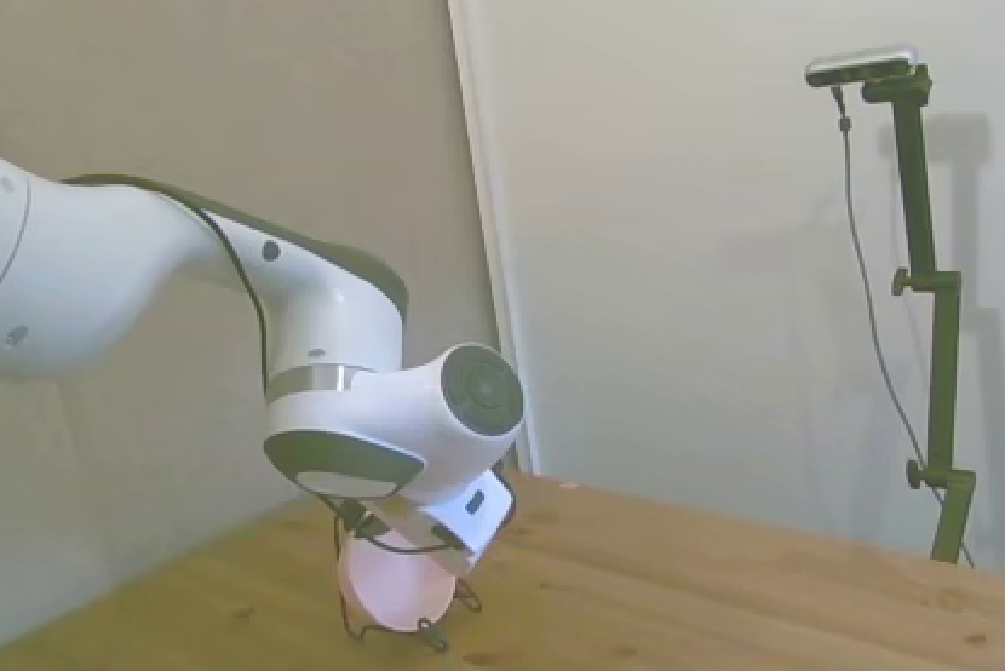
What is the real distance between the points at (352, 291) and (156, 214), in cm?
15.8
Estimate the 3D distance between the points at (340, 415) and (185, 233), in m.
0.152
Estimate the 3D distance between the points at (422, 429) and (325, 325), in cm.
10.2
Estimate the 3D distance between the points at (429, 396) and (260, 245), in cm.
15.0
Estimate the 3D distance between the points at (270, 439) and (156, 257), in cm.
15.7
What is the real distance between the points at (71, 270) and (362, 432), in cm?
21.8
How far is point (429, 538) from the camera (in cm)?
82.6
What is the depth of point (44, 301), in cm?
47.3
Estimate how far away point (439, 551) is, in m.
0.833
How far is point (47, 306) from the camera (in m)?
0.475
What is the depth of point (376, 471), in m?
0.650
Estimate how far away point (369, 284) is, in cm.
69.2
